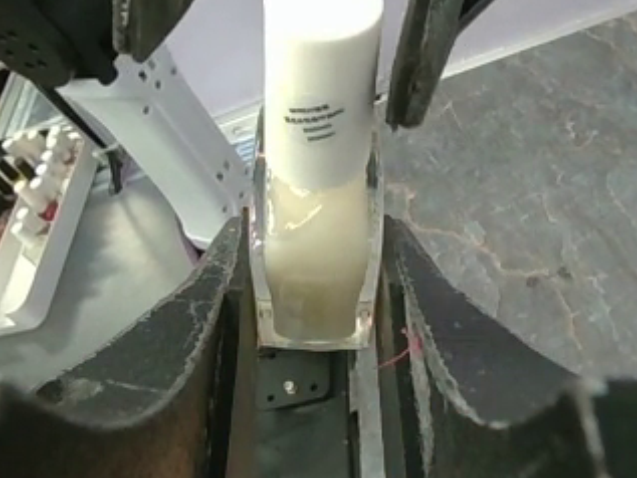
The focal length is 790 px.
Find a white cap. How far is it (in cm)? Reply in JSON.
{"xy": [324, 9], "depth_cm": 9.6}
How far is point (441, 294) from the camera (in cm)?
11.4
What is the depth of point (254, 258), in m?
0.123
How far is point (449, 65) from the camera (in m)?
0.876
